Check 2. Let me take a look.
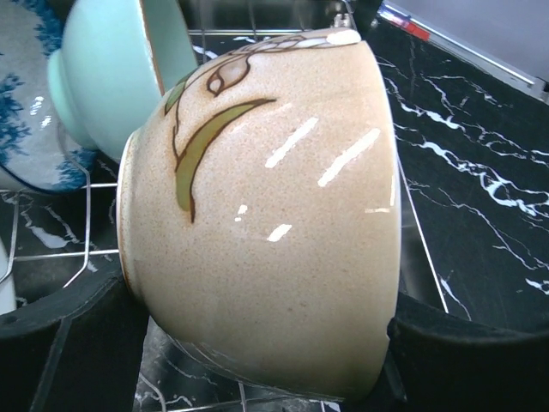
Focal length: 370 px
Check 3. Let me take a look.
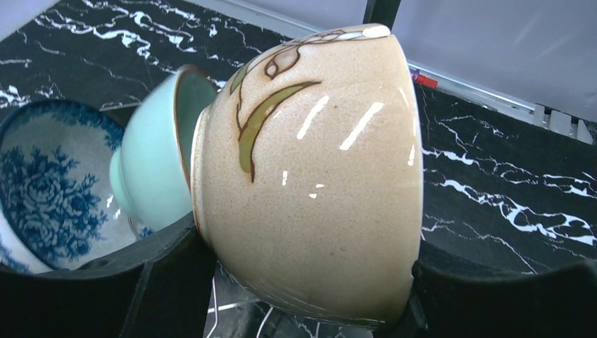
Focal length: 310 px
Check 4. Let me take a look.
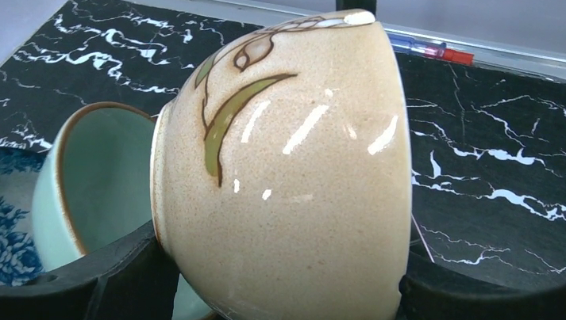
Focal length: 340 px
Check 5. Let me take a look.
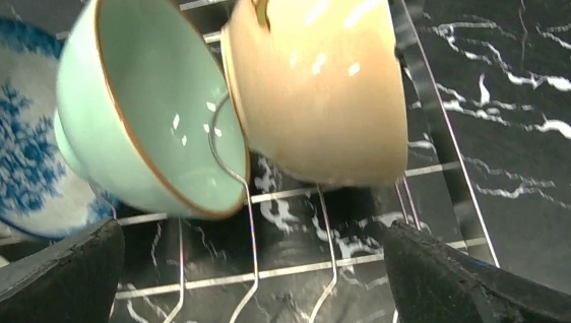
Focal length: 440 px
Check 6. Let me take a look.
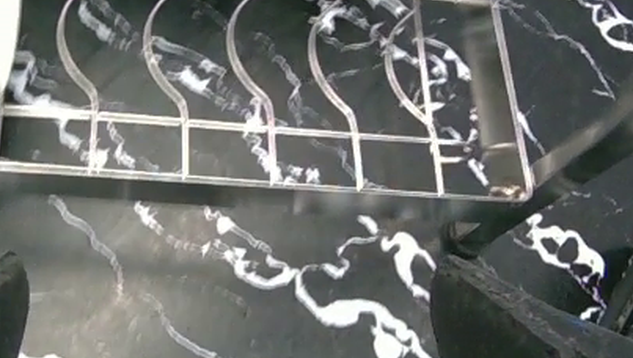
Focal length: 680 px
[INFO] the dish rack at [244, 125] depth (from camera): 34.8 centimetres.
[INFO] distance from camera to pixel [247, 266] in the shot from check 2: 7.5 centimetres.
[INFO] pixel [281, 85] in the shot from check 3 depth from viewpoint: 8.1 centimetres.
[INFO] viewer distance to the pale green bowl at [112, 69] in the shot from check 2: 14.2 centimetres.
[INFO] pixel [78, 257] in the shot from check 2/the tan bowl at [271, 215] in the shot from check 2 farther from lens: Pixel [78, 257] in the shot from check 2.
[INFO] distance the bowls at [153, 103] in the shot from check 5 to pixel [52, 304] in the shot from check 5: 16.4 centimetres.
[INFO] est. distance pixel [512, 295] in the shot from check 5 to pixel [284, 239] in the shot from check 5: 18.9 centimetres.
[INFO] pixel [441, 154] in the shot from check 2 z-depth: 32.3 centimetres.
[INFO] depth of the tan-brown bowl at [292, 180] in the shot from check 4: 7.4 centimetres.
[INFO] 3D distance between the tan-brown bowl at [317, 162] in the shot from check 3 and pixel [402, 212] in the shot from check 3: 2.3 centimetres.
